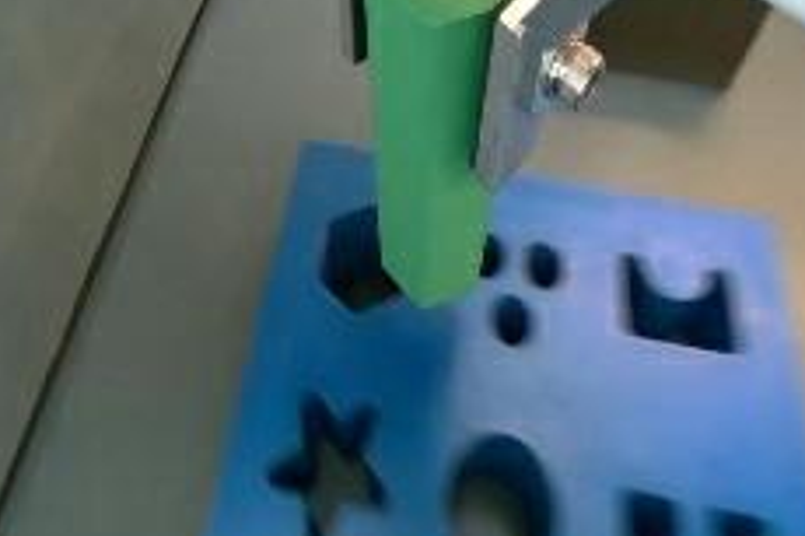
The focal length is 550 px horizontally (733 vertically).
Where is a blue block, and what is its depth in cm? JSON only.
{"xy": [621, 369], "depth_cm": 23.1}
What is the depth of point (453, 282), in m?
0.20
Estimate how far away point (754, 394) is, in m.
0.23
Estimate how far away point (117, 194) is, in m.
0.32
